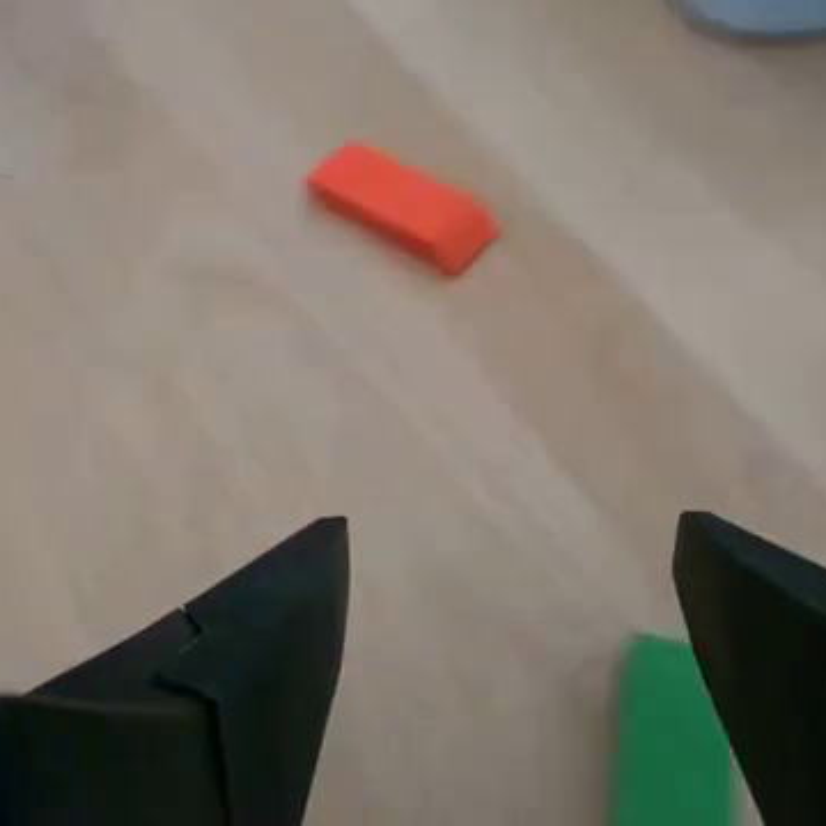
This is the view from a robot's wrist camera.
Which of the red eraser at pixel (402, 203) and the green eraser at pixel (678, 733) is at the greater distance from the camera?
red eraser

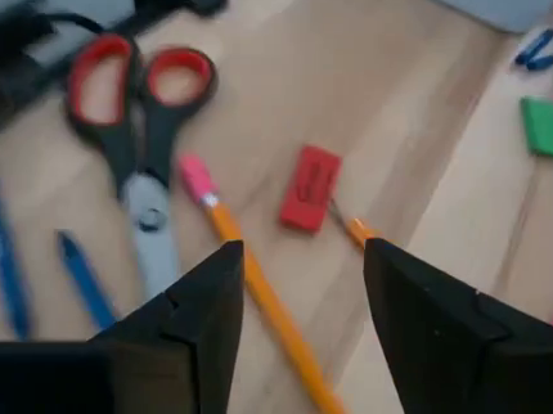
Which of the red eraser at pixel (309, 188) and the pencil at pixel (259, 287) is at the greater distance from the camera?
red eraser

